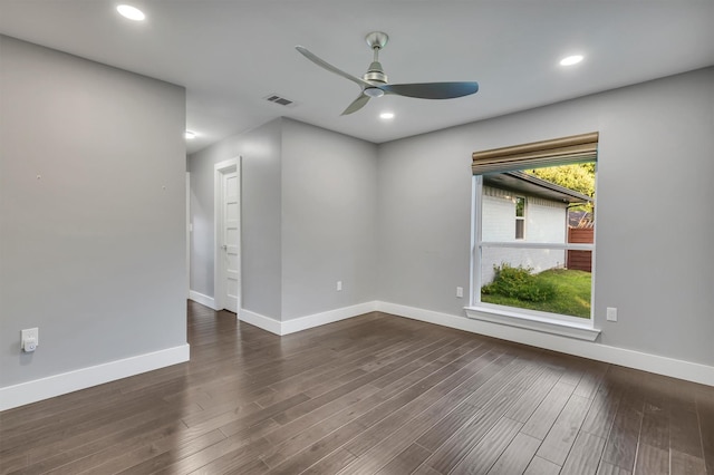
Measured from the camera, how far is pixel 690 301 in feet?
8.83

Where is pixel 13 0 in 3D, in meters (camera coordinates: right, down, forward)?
(-1.99, -1.38, 1.88)

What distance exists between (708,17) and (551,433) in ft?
9.04

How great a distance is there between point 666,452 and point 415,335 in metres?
2.30

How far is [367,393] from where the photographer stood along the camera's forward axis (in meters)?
2.49

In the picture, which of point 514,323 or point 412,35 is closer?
point 412,35

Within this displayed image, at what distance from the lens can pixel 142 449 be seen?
5.96 feet

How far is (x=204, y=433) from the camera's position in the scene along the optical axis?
1965mm

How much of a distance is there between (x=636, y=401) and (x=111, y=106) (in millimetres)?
4669

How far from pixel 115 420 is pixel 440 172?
403 cm

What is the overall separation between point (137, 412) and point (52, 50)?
269cm

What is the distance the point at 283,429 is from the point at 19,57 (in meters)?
3.12

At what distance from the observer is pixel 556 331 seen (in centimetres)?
335

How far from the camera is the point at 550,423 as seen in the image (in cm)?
211

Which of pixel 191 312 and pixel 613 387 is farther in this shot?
pixel 191 312

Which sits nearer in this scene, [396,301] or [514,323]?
[514,323]

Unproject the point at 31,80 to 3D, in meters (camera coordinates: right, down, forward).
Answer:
(-2.33, -1.12, 2.32)

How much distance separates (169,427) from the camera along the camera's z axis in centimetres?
202

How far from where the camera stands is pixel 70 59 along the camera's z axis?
2.47 m

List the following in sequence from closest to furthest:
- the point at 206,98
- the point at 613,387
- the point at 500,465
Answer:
1. the point at 500,465
2. the point at 613,387
3. the point at 206,98

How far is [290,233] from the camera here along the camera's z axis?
3.92 m

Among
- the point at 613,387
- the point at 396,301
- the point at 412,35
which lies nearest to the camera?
the point at 412,35

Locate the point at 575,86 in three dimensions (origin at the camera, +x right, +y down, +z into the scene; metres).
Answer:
(2.00, -1.39, 2.96)
